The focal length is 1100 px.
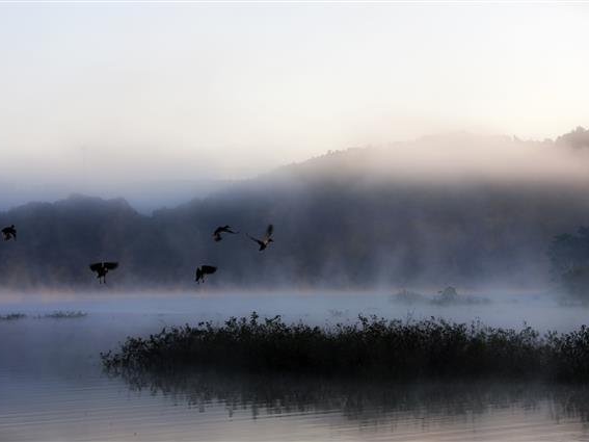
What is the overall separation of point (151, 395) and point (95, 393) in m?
1.94

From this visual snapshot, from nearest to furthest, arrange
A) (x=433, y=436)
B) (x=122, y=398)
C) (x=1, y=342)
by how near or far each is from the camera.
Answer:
(x=433, y=436) < (x=122, y=398) < (x=1, y=342)

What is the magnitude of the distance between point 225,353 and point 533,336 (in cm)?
1061

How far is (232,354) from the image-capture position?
38.4 metres

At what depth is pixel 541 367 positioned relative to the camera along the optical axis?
3637 centimetres

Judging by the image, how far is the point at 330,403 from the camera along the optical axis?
32.3m

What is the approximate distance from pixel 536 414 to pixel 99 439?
11964 millimetres

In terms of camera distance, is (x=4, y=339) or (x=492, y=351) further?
(x=4, y=339)

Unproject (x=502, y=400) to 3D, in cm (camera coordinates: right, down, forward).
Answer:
(619, 535, 3280)

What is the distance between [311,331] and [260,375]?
2.65 meters

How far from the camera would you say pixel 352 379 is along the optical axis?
118 ft

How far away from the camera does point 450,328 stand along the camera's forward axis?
37.0m

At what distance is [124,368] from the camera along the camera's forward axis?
1591 inches

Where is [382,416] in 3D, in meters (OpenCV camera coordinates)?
(2.42, 5.35, 30.18)

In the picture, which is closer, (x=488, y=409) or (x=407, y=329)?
(x=488, y=409)

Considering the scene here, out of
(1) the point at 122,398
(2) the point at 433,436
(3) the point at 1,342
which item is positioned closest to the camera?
(2) the point at 433,436

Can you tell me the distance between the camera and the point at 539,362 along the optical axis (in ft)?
119

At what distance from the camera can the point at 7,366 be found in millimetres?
45586

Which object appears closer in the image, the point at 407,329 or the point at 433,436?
the point at 433,436

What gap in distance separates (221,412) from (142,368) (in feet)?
29.9

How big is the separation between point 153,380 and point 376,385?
7.98 meters

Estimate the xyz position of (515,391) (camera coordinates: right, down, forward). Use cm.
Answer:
(695, 535, 3462)

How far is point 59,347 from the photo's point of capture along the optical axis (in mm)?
56211
